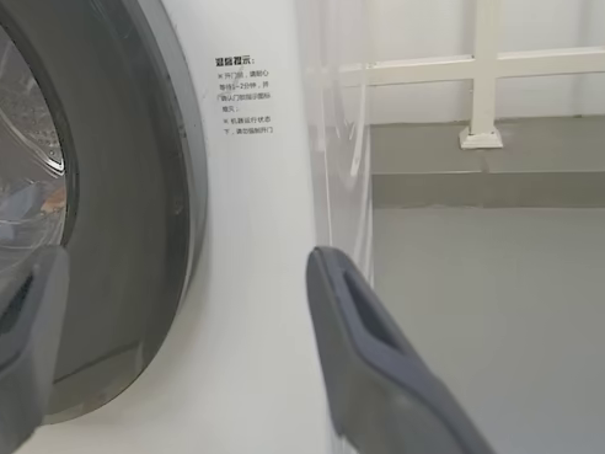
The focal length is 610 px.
The camera is separated from point [231, 277] by 38.7cm.
Looking through the camera, point [560, 207] is about 114.9cm away.
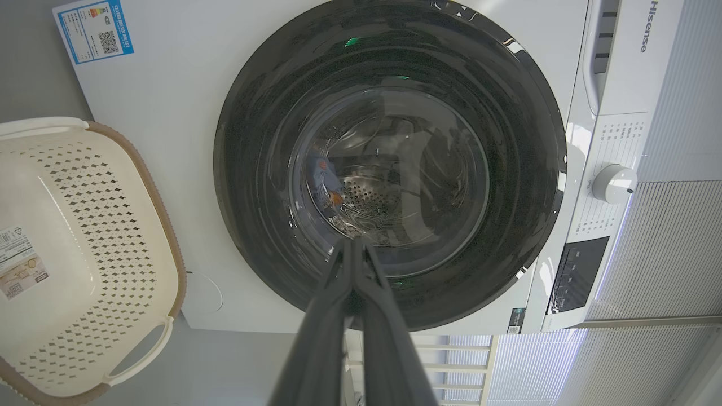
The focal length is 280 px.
The camera is separated from point [335, 141] by 41.9cm.
Looking through the camera, point [295, 44] is about 29.7cm away.
